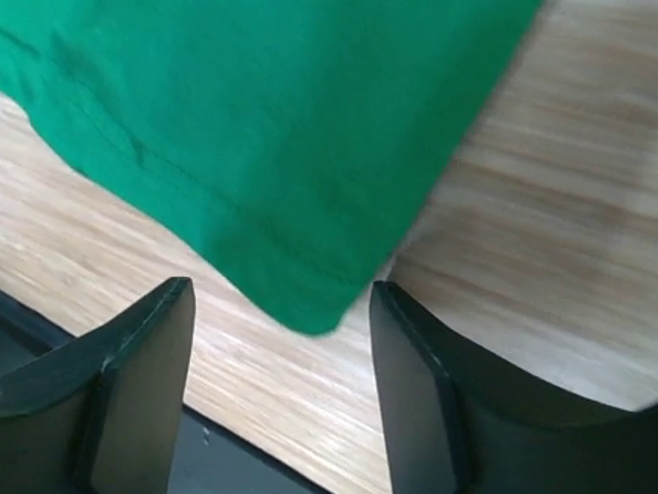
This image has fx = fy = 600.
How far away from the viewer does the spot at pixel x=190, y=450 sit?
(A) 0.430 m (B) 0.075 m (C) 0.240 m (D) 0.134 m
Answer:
C
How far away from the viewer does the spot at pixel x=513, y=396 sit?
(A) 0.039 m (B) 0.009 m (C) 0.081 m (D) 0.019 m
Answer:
C
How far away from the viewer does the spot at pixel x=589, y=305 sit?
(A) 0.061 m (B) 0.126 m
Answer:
B
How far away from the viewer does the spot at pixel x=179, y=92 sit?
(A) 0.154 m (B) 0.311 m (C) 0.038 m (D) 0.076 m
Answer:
A
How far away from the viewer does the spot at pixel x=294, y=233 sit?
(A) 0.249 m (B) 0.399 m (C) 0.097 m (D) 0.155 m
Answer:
D
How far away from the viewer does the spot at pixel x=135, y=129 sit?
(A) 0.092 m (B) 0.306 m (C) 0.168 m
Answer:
C
